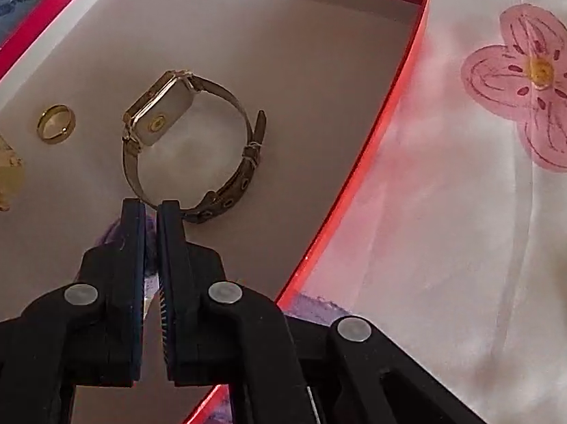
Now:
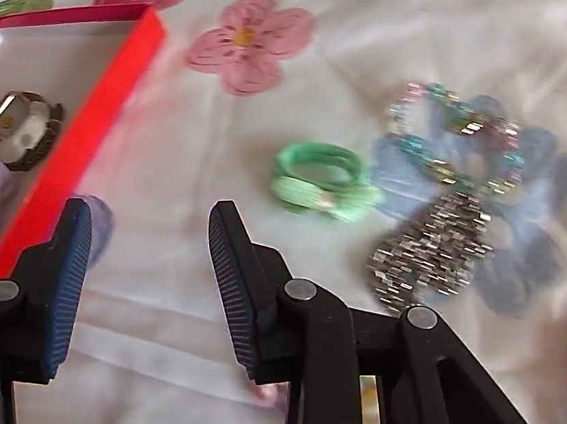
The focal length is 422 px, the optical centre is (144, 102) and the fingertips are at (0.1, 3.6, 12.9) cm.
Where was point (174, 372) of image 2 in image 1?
out of view
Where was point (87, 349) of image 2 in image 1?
out of view
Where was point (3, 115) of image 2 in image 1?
[153, 110]
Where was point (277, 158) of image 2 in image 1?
out of view
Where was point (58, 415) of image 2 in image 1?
out of view
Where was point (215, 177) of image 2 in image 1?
[524, 300]
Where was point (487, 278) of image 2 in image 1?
out of view
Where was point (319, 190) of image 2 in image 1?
out of view
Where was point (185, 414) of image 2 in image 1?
out of view
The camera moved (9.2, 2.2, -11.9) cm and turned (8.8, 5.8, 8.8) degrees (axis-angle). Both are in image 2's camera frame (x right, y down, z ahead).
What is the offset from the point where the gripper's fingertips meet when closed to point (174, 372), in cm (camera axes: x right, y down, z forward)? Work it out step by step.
In image 1: out of view, so can't triangulate
Estimated depth: about 14.7 cm
Right of the camera: about 1.2 cm
Down from the camera: about 11.1 cm
From the fingertips = (right, down, depth) - fingertips = (1.2, 11.1, 14.7) - (0.1, 3.6, 12.9) = (1.1, 7.5, 1.8) cm
Is that point where the fingertips would close? no
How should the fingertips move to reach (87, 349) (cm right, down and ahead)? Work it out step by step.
In image 1: out of view, so can't triangulate
Estimated depth: about 16.8 cm
Right of the camera: about -2.6 cm
Down from the camera: about 11.3 cm
From the fingertips = (right, down, depth) - fingertips = (-2.6, 11.3, 16.8) - (0.1, 3.6, 12.9) = (-2.7, 7.7, 3.9) cm
Is that point where the fingertips would close? no
